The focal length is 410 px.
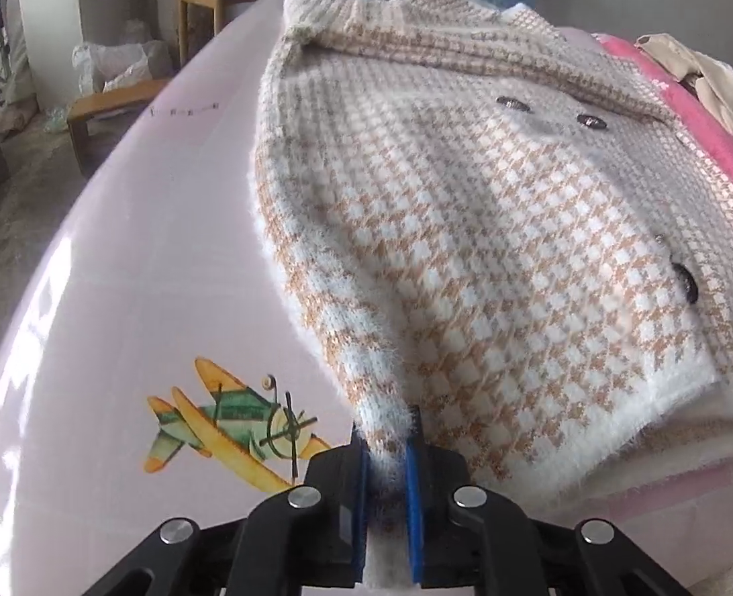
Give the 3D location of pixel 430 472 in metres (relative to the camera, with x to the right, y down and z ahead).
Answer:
(0.015, 0.041, 0.089)

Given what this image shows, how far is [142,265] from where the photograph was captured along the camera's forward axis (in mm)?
170

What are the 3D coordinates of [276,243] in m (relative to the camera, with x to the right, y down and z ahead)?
(-0.038, -0.023, 0.172)

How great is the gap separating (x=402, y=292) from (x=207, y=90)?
22.7 cm

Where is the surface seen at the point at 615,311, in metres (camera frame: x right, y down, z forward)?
(0.113, 0.005, 0.163)

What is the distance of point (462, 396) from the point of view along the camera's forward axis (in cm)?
14.5

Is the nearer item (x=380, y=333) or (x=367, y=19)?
(x=380, y=333)

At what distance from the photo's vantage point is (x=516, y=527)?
0.066 metres

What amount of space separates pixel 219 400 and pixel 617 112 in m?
0.456

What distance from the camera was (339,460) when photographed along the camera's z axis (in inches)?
3.71

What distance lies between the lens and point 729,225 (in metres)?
0.266

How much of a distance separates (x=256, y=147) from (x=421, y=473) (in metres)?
0.191

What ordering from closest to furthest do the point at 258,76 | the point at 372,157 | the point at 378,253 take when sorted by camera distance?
the point at 378,253
the point at 372,157
the point at 258,76

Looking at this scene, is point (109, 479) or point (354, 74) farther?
point (354, 74)

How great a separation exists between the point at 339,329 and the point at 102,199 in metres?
0.163

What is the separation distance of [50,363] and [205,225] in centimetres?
9.8

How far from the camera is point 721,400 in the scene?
0.475 feet

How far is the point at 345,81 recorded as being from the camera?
0.278 m

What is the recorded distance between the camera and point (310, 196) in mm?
189

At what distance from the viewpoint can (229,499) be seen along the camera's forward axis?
122 mm

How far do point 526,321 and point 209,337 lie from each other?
130mm

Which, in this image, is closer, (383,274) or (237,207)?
(383,274)

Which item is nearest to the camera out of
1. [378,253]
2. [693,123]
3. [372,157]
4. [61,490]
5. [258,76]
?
[61,490]
